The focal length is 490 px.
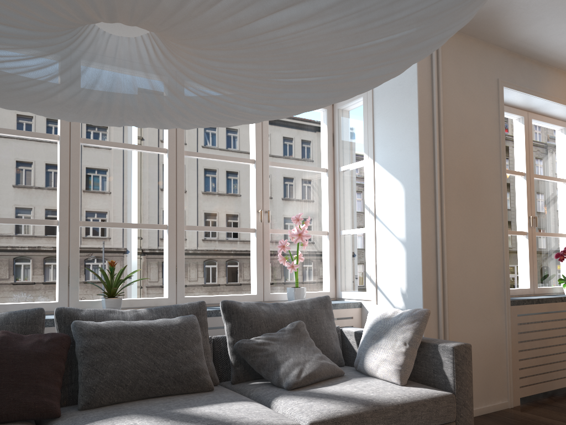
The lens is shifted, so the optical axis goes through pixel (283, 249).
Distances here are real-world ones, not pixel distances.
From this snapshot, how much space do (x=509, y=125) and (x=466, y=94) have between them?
49.7m

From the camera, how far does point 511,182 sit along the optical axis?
154ft

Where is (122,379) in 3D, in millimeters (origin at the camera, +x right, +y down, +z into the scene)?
(-759, 616, 2310)

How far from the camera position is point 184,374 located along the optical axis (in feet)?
8.07

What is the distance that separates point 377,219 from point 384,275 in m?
0.42

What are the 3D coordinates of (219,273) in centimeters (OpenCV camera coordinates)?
(-682, 256, 5269)

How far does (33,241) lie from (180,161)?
55333mm

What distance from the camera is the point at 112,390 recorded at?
2272mm

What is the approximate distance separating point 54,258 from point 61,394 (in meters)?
55.6

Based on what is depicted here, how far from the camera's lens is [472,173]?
3622 millimetres

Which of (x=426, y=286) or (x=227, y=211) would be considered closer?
(x=426, y=286)

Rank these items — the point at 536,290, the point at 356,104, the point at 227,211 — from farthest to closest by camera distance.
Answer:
the point at 227,211 → the point at 356,104 → the point at 536,290

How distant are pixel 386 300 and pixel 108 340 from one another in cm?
202

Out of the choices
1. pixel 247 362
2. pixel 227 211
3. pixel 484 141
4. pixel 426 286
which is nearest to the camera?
pixel 247 362

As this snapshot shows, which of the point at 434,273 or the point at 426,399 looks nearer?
the point at 426,399

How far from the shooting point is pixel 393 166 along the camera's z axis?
3.55 m

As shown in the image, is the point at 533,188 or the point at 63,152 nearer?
the point at 63,152

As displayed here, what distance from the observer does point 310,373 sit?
262cm

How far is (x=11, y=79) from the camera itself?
992 millimetres

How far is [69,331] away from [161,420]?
757 millimetres

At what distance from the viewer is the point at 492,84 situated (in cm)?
380

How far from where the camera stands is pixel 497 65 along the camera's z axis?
3.84 m

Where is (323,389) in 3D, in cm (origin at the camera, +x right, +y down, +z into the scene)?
(21, 73, 253)
